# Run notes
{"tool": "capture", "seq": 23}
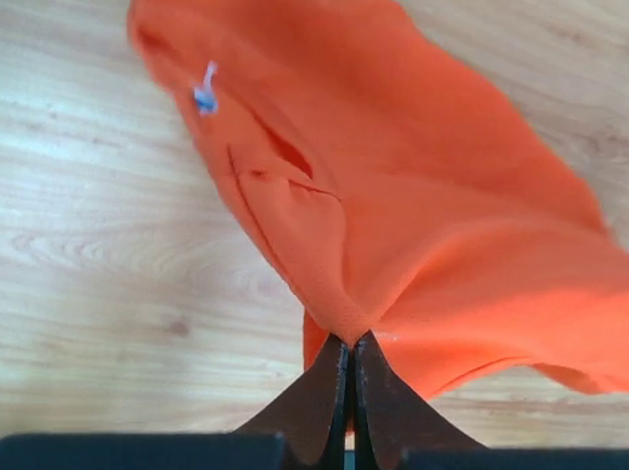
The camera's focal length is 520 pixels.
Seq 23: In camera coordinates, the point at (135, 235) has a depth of 40.4 cm.
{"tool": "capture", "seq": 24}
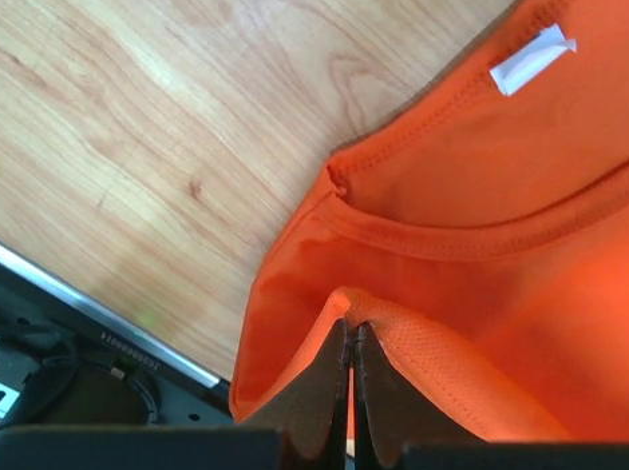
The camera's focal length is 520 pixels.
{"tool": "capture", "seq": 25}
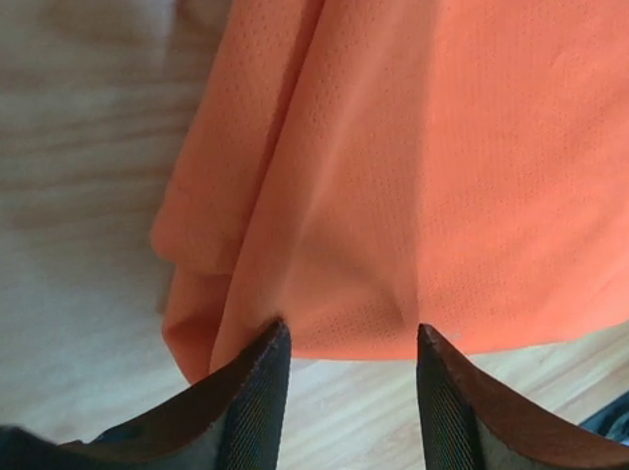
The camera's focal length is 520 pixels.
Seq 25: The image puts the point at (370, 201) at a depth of 13.2 cm.
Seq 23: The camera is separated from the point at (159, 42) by 35.6 cm.
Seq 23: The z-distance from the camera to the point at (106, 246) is 40.0 cm.
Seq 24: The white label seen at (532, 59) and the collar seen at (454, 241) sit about 8.1 cm from each other.
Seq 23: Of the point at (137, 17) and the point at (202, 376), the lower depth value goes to the point at (137, 17).
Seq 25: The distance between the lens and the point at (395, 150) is 12.7 cm.
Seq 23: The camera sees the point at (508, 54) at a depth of 44.1 cm.
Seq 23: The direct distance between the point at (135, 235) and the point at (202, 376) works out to 13.7 cm.
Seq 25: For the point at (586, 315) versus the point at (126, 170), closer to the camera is the point at (126, 170).
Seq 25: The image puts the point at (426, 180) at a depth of 13.8 cm.
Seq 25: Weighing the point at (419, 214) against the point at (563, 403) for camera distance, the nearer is the point at (419, 214).
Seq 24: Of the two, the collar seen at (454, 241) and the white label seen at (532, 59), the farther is the collar.
